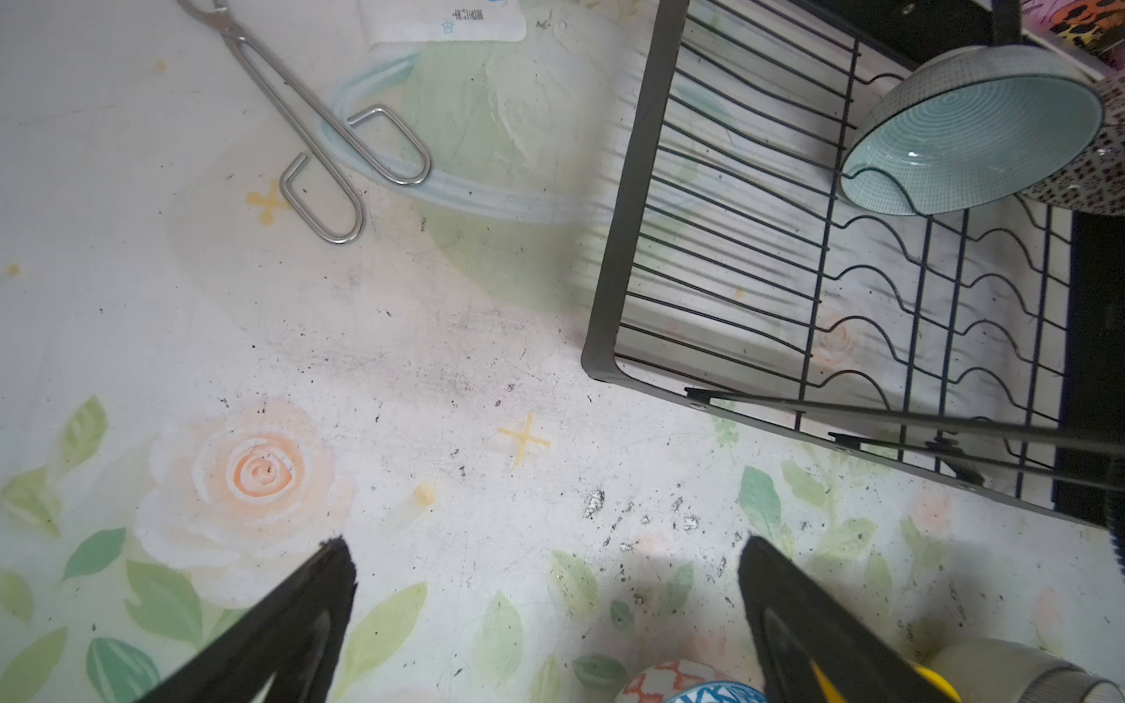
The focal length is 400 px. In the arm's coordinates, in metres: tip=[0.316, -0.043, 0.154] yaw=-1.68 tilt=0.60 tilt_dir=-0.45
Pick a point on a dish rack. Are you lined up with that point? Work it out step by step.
Dish rack: at (861, 333)
Where the gripper would land if lowered straight down: (491, 455)
Error right in the image ≈ 0.281 m
Error up in the image ≈ 0.072 m
Image right, in the arm's axes = (cos(yaw), sin(yaw)) = (cos(-1.68), sin(-1.68)) = (-0.109, -0.994)
Image up, in the arm's axes = (-sin(yaw), cos(yaw)) = (0.994, -0.109)
Move = error right × image right + error up × image up = 0.281 × (-0.109, -0.994) + 0.072 × (0.994, -0.109) = (0.041, -0.287) m
New position = tip + move = (0.316, -0.043) + (0.041, -0.287) = (0.357, -0.330) m
Length of the move = √(0.041² + (-0.287)²) = 0.290 m
Lined up (within 0.02 m)? 0.290 ≥ 0.02, so no
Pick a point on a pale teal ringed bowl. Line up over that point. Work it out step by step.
Pale teal ringed bowl: at (994, 115)
Where the gripper would land if lowered straight down: (491, 455)
Error right in the image ≈ 0.299 m
Error up in the image ≈ 0.190 m
Image right, in the arm's axes = (cos(yaw), sin(yaw)) = (cos(-1.68), sin(-1.68)) = (-0.109, -0.994)
Image up, in the arm's axes = (-sin(yaw), cos(yaw)) = (0.994, -0.109)
Move = error right × image right + error up × image up = 0.299 × (-0.109, -0.994) + 0.190 × (0.994, -0.109) = (0.156, -0.318) m
New position = tip + move = (0.316, -0.043) + (0.156, -0.318) = (0.472, -0.361) m
Length of the move = √(0.156² + (-0.318)²) = 0.354 m
Lined up already (within 0.02 m)? 0.354 ≥ 0.02, so no
